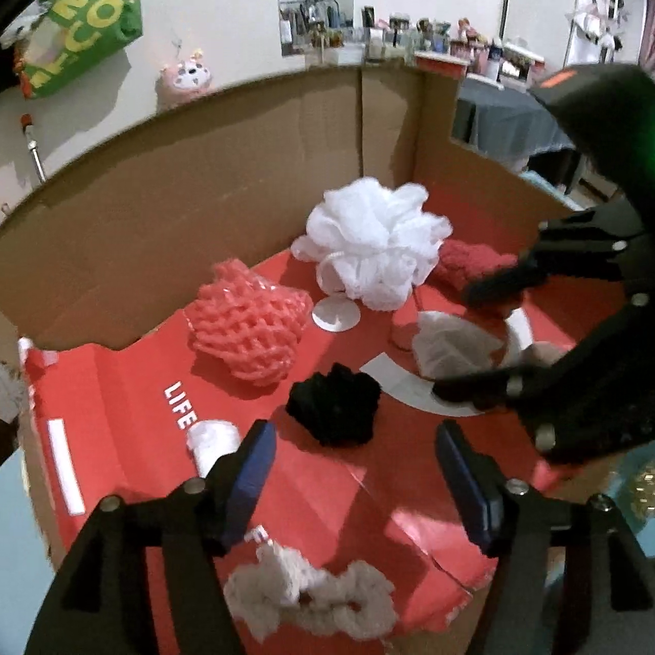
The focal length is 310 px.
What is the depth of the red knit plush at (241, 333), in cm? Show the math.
Real size ≈ 4.7 cm
Endpoints: (226, 364), (267, 280)
Size in the image = √((267 − 226)² + (364 − 280)²) = 93 px
Distance from the camera = focal length × real size ÷ size in the image = 310 × 4.7 ÷ 93 = 15.7 cm
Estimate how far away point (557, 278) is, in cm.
20.0
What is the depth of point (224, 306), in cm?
15.0
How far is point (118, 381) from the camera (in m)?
0.165
